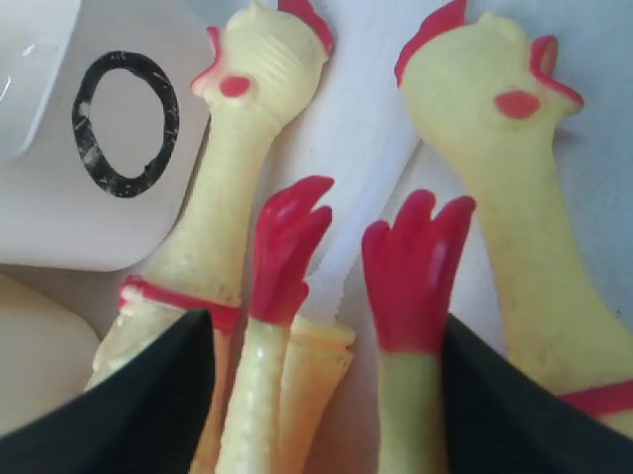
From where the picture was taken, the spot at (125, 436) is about 3 inches away.
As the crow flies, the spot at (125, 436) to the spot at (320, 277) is 6 inches.
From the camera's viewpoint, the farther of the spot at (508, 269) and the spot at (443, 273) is the spot at (508, 269).
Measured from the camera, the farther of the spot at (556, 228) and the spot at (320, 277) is the spot at (320, 277).
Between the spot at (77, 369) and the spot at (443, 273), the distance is 9 inches.
